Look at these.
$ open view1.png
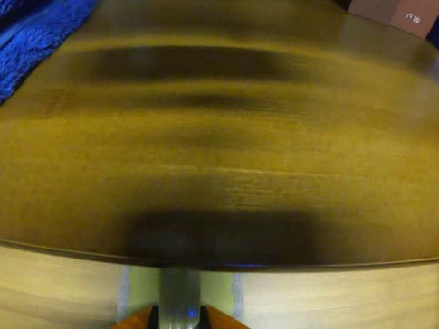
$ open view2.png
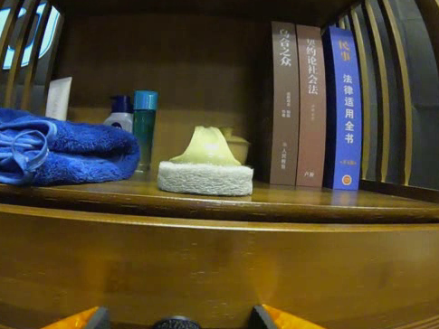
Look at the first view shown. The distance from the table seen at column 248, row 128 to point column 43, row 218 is 83mm.
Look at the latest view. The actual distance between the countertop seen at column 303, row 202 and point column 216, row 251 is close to 93mm.
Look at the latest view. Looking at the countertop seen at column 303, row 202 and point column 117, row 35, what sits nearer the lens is the countertop seen at column 303, row 202.
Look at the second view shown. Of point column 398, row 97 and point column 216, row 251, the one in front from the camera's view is point column 216, row 251.
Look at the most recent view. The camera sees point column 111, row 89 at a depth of 518mm.
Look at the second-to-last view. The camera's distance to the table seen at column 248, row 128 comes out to 112mm.
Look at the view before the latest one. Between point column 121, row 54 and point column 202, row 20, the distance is 54mm.
